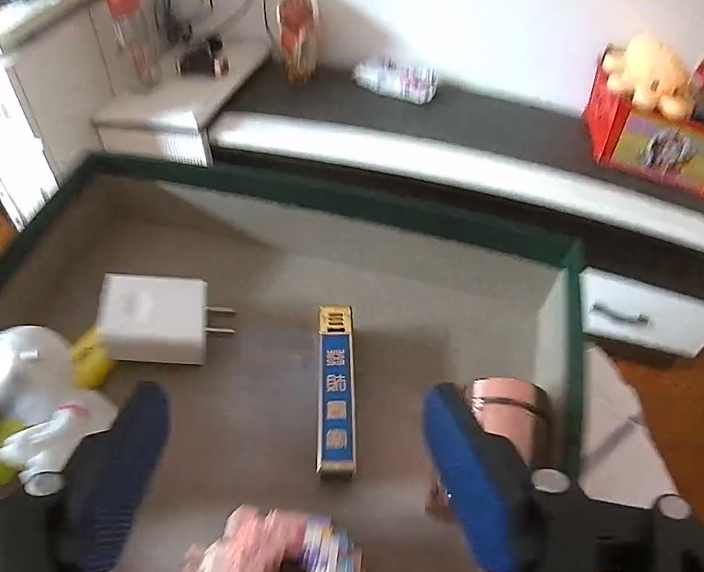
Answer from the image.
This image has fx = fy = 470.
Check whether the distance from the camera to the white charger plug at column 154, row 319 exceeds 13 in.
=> No
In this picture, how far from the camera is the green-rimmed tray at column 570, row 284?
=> 20.6 cm
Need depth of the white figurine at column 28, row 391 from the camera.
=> 15.2 cm
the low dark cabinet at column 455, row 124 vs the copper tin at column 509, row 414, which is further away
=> The low dark cabinet
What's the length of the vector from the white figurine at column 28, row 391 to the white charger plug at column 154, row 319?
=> 7.0 cm
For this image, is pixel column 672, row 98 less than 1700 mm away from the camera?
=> Yes
